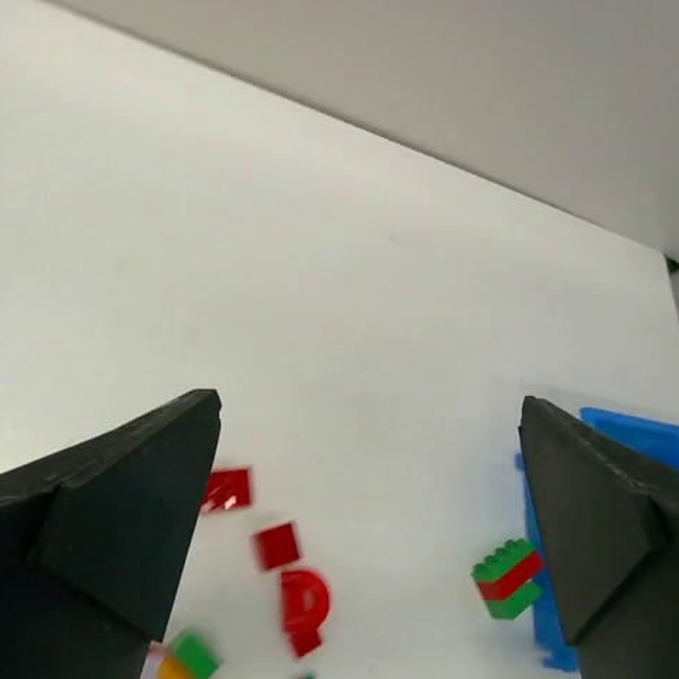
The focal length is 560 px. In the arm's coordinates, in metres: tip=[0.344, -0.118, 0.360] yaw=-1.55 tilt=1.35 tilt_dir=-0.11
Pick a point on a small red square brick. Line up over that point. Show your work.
Small red square brick: at (277, 543)
Spot straight below the gripper: (157, 530)
Offset right in the image ≈ 0.091 m
Offset up in the image ≈ -0.006 m
Image right, in the arm's axes = (cos(yaw), sin(yaw)) = (cos(-1.55), sin(-1.55)) = (0.021, -1.000)
Image up, in the arm's axes = (-sin(yaw), cos(yaw)) = (1.000, 0.021)
Move = offset right * image right + offset up * image up = 0.091 * (0.021, -1.000) + (-0.006) * (1.000, 0.021) = (-0.004, -0.091) m
Goal = tip + move = (0.344, -0.118) + (-0.004, -0.091) = (0.340, -0.209) m
Distance to move = sqrt((-0.004)^2 + (-0.091)^2) = 0.091 m
Lined up before the move (within 0.02 m)? 0.091 >= 0.02, so no
